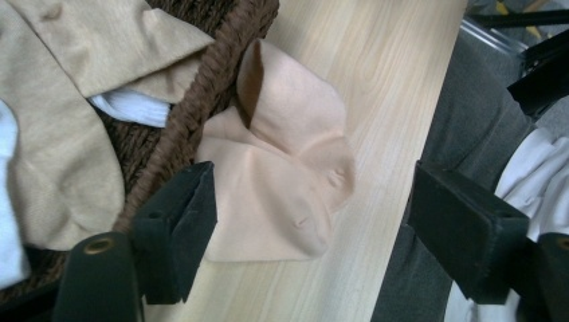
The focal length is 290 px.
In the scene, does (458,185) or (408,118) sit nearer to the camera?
(458,185)

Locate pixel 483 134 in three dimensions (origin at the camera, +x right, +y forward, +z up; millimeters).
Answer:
(243, 352, 32)

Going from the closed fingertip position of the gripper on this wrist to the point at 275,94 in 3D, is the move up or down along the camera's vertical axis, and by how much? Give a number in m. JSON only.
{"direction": "up", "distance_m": 0.051}

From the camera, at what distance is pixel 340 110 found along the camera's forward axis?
240 millimetres

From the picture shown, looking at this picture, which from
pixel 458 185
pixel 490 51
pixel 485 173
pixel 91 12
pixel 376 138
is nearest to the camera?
pixel 458 185

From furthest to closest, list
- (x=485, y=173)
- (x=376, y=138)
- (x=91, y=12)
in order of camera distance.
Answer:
(x=485, y=173), (x=376, y=138), (x=91, y=12)

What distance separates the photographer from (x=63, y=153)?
17.6 cm

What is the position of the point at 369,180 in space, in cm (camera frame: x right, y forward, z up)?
(7.1, 24.3, -1.6)

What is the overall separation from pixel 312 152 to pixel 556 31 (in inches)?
61.71

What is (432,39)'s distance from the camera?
11.12 inches

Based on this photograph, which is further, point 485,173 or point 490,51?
point 490,51

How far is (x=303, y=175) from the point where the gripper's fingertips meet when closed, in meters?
0.115

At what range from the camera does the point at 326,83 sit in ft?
0.723

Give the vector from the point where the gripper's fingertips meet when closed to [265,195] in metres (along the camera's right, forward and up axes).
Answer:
(-0.024, 0.105, -0.018)

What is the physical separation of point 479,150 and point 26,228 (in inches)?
16.92

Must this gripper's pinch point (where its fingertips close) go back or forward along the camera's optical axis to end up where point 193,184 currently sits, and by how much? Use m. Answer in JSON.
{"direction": "back", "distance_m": 0.032}

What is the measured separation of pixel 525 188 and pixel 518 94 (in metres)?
0.216

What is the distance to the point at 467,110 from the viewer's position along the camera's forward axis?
352 millimetres

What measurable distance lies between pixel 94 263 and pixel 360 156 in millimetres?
214

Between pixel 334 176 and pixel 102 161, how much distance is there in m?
0.164

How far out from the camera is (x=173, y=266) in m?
0.065

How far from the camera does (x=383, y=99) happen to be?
25.8cm

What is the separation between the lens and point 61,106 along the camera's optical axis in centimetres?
17.5

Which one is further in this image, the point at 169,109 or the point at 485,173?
the point at 485,173

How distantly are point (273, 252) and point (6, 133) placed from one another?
0.180 meters

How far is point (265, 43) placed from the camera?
0.185 metres

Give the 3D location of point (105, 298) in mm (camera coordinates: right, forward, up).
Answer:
(-30, 48, -23)
